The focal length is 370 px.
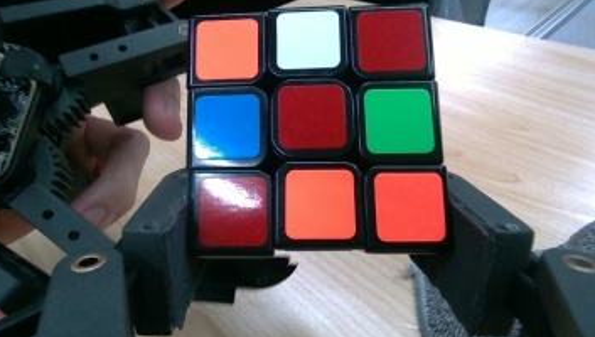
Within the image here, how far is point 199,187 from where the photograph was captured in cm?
7.9

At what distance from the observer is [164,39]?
0.449ft

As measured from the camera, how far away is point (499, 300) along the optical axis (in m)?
0.072

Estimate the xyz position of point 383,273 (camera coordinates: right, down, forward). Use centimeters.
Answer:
(4.9, 6.1, 21.3)

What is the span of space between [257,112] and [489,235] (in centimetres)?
5.2

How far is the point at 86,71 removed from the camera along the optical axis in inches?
4.94

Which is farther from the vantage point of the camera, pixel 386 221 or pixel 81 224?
pixel 81 224

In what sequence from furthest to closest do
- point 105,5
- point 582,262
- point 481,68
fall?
point 481,68
point 105,5
point 582,262

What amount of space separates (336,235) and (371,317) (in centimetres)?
13.8

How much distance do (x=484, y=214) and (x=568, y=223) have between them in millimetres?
208

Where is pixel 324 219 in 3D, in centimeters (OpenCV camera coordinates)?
(0.5, 1.1, 7.7)

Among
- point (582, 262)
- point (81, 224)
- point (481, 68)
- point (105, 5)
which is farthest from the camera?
point (481, 68)

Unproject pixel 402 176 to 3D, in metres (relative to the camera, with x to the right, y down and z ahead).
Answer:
(0.022, 0.002, 0.079)

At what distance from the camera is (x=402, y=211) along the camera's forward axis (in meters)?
0.078

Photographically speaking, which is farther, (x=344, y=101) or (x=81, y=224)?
(x=81, y=224)

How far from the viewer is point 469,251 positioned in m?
0.074

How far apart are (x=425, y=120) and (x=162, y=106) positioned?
104 mm

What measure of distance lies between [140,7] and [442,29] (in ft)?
1.369

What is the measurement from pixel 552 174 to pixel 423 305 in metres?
0.150

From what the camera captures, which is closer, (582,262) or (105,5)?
(582,262)

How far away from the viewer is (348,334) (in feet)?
0.616

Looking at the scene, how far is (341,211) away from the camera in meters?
0.077

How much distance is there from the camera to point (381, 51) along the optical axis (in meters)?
0.084
